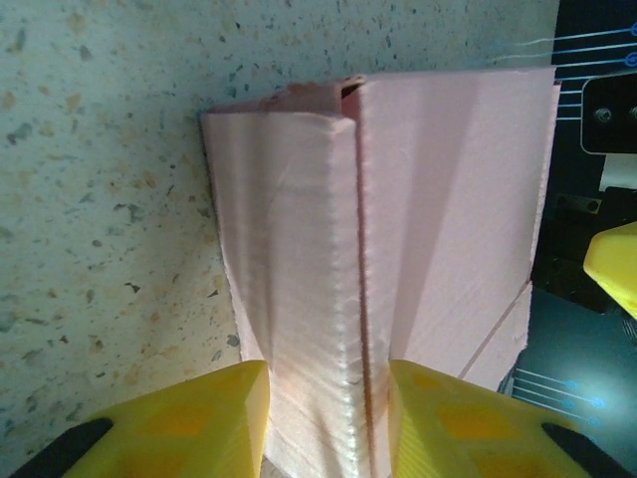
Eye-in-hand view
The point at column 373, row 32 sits 5.5 inches from the camera.
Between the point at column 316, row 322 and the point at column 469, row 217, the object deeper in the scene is the point at column 469, row 217.
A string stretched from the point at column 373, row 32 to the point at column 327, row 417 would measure 5.1 inches.
